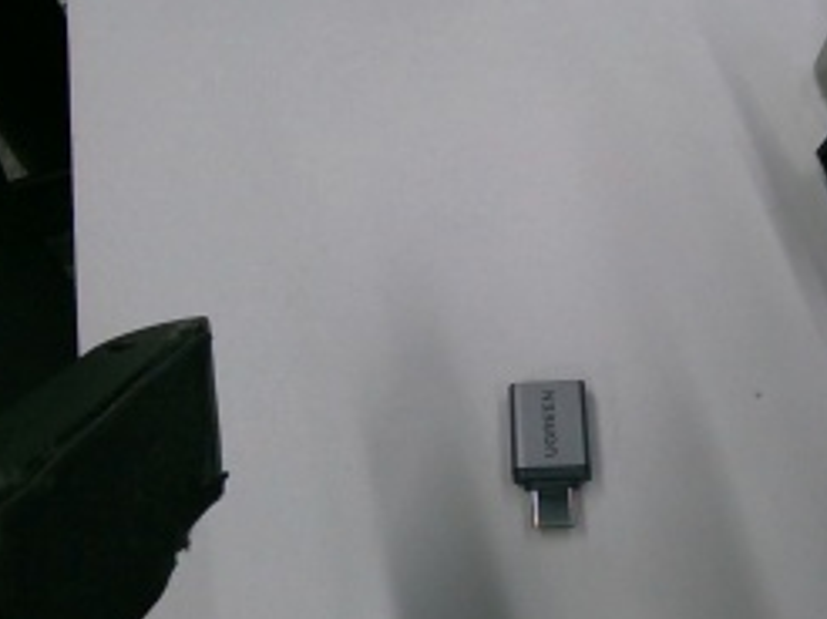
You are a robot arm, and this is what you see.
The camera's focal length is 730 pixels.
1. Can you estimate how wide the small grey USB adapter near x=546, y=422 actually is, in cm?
Approx. 1.3 cm
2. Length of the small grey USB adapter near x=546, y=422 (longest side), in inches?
Approx. 1.0 in
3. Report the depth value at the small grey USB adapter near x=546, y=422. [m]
Approx. 0.135 m
